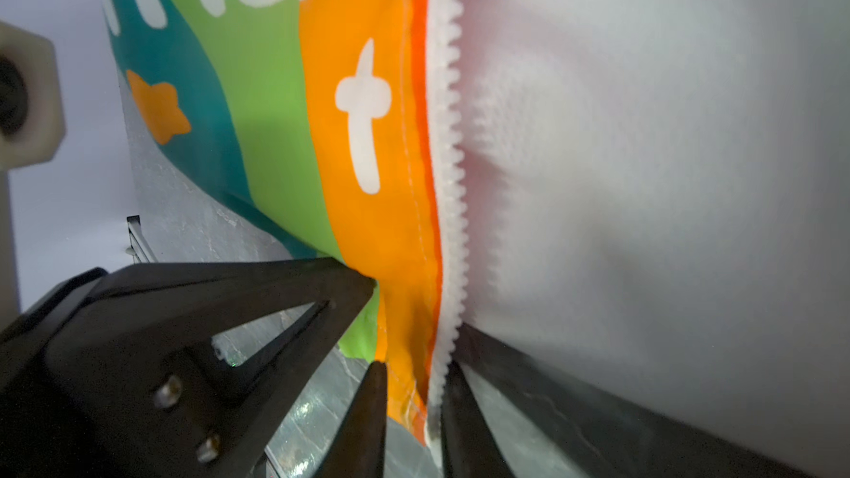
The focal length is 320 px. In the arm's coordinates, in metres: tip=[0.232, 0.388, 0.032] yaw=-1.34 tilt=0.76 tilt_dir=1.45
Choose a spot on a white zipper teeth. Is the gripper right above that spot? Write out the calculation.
White zipper teeth: at (447, 331)
Spot straight below the gripper: (416, 372)
Gap right in the picture ~ 0.010 m
Gap up in the picture ~ 0.016 m
Picture right, in the arm's axes = (cos(yaw), sin(yaw)) = (cos(-1.34), sin(-1.34)) = (0.229, -0.973)
Picture up, in the arm's axes = (-sin(yaw), cos(yaw)) = (0.973, 0.229)
Move = gap right * picture right + gap up * picture up = 0.010 * (0.229, -0.973) + 0.016 * (0.973, 0.229) = (0.018, -0.006) m
Goal = tip + move = (0.232, 0.388) + (0.018, -0.006) = (0.250, 0.382) m
Distance to move = sqrt(0.018**2 + (-0.006)**2) = 0.019 m
Lined up (within 0.02 m)? 0.019 < 0.02, so yes
